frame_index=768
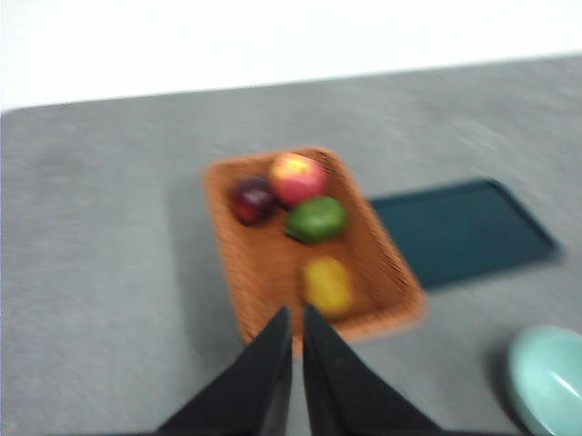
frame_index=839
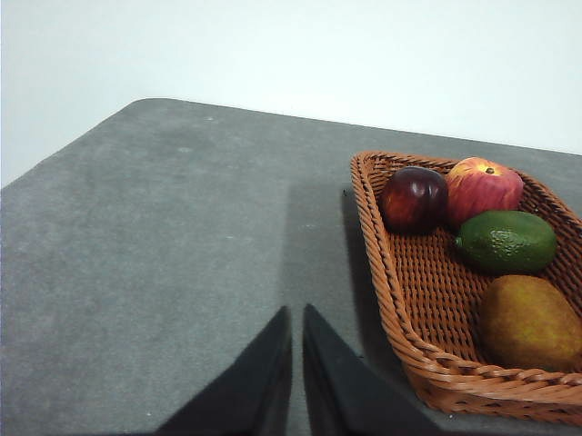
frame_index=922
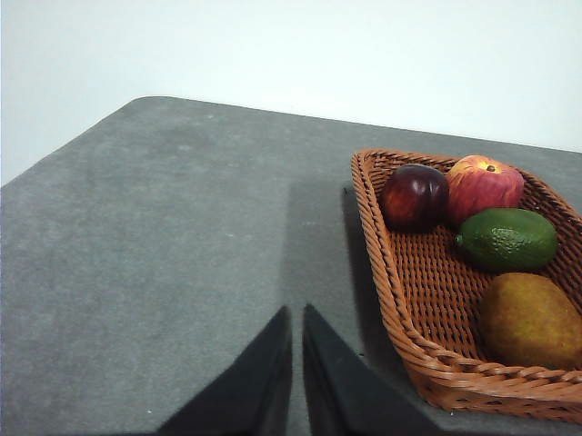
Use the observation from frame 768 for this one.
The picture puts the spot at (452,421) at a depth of 411 mm.
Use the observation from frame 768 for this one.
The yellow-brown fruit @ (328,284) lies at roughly 449 mm from the camera.
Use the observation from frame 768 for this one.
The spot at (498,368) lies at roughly 453 mm from the camera.
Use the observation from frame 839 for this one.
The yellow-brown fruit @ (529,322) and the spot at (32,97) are 801 mm apart.
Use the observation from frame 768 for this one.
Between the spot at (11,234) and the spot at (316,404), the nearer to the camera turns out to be the spot at (316,404).
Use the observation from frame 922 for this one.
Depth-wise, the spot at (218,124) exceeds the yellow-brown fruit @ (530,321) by 382 mm.
